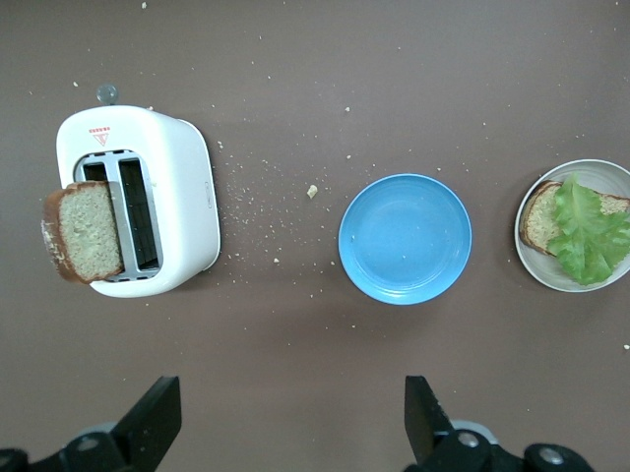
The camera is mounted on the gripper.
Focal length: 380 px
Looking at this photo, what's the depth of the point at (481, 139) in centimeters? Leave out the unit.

56

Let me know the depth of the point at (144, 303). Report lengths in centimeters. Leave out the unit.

62

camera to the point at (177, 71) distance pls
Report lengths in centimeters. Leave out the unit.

56

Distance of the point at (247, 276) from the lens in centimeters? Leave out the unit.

60

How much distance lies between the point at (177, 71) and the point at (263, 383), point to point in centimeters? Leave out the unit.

51

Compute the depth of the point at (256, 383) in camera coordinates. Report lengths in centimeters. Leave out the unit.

63

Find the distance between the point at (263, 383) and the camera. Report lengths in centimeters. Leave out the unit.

63

